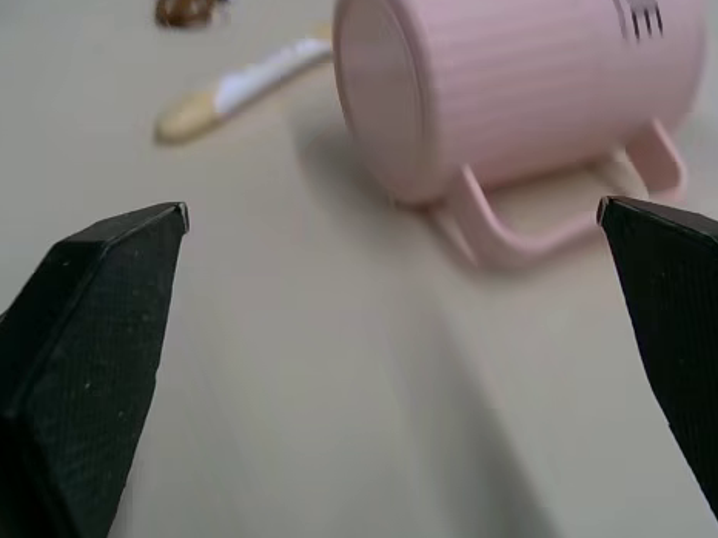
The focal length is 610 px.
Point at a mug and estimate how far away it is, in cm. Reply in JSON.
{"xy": [518, 71], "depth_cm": 16.9}
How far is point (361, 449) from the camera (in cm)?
13.5
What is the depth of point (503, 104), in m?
0.17
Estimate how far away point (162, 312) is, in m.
0.09
